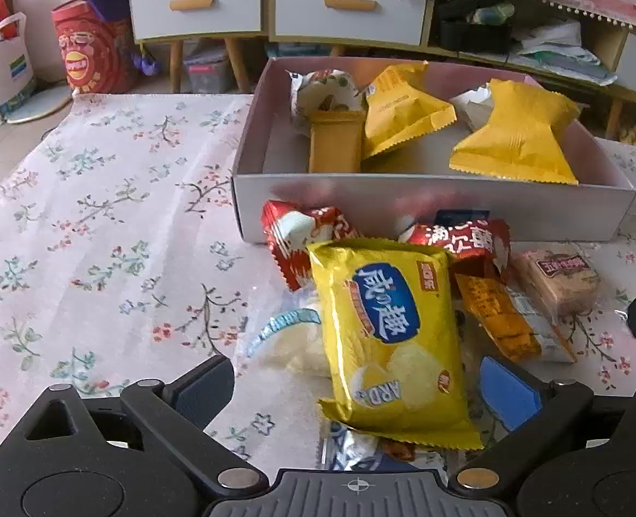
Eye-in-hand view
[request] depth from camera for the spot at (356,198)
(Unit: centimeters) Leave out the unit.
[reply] 20.8
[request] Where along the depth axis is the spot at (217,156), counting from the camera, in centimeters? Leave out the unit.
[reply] 29.6
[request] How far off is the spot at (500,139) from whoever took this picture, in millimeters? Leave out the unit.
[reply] 206
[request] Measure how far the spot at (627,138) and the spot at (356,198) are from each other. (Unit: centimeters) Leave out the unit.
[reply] 126.3
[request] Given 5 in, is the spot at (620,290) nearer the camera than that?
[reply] No
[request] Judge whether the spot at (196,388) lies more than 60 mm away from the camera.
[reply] Yes
